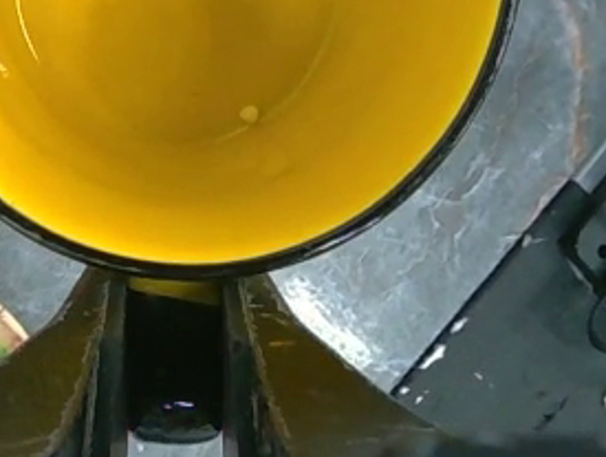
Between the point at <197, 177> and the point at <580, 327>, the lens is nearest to the point at <197, 177>.
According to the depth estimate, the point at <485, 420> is 375 mm from the camera.
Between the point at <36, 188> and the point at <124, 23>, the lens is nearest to the point at <36, 188>.
